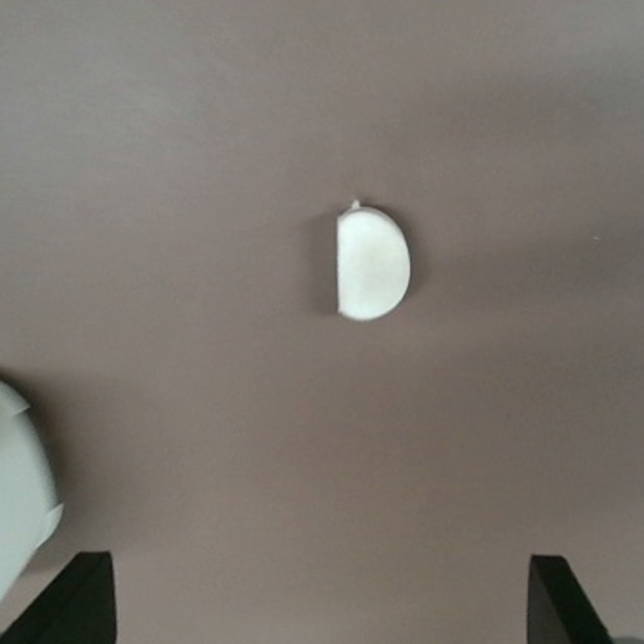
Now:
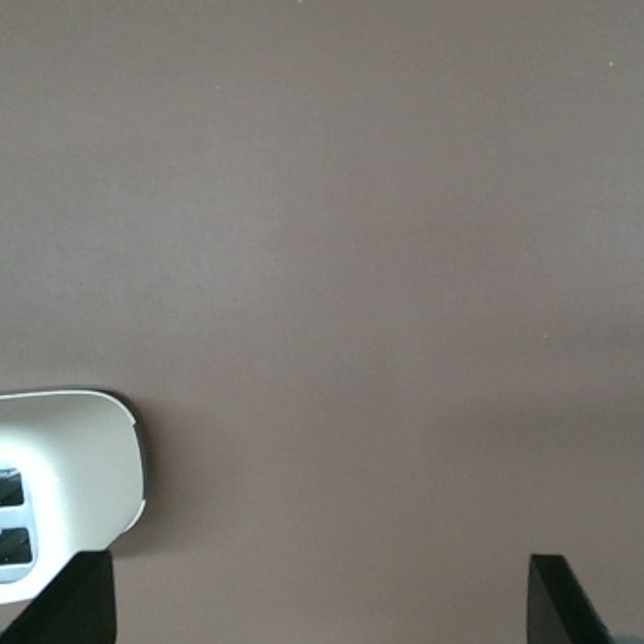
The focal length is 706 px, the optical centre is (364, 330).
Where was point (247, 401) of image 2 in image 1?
[180, 362]
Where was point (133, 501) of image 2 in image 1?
[34, 521]
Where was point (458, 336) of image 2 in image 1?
[473, 246]
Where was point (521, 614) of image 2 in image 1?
on the gripper
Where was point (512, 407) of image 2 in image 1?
[552, 338]
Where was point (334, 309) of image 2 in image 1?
[290, 221]
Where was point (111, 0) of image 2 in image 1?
out of view
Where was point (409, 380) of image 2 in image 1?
[406, 313]
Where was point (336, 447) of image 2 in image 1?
[312, 411]
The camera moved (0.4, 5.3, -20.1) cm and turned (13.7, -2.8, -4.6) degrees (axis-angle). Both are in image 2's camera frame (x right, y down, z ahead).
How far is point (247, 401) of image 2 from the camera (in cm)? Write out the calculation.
In image 1: (180, 362)
Lens distortion: small
With the camera's turn undone = (180, 362) rotated by (-13.7, 2.8, 4.6) degrees = (201, 521)
Shift in y = 521 - 401 = 120 px
Pixels from centre = 521 - 330 = 191 px
Depth = (focal length * move down - pixels from centre * move ahead) / shift = (706 * 5.3 - 191 * (-20.1)) / 120 = (3741.8 - (-3839.1)) / 120 = 7580.9 / 120 = 63.2 cm
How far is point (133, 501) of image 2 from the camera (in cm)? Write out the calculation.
In image 1: (34, 521)
Lens distortion: small
With the camera's turn undone = (34, 521) rotated by (-13.7, 2.8, 4.6) degrees = (24, 682)
Shift in y = 682 - 501 = 181 px
Pixels from centre = 682 - 330 = 352 px
Depth = (focal length * move down - pixels from centre * move ahead) / shift = (706 * 5.3 - 352 * (-20.1)) / 181 = (3741.8 - (-7075.2)) / 181 = 10817 / 181 = 59.8 cm
